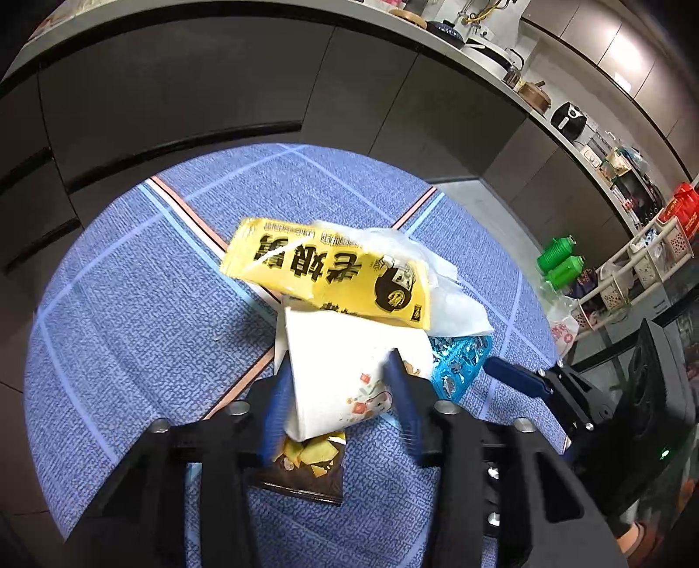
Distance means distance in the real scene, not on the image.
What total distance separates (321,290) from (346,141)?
0.88 metres

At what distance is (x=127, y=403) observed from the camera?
11.8 centimetres

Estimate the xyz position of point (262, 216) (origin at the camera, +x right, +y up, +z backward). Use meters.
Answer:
(-0.072, 0.070, -0.225)

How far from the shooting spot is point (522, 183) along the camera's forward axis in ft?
5.15

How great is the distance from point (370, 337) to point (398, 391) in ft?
0.14

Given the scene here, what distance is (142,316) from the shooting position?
0.488 feet

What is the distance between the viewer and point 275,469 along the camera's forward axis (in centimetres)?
12.0

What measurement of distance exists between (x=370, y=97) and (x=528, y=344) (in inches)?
32.70

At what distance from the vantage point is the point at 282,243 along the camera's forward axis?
0.13 m

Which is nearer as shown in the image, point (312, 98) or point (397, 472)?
point (397, 472)

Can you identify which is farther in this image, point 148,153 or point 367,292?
point 148,153

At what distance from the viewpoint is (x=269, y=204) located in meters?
0.23

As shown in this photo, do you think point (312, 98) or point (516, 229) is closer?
point (312, 98)

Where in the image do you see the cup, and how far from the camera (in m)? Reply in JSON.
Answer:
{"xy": [345, 375], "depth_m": 0.118}

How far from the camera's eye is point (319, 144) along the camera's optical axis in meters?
0.79

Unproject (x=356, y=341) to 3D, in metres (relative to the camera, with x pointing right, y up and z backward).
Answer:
(0.006, -0.023, -0.130)

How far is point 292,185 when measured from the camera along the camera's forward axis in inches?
10.09

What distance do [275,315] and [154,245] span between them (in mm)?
119
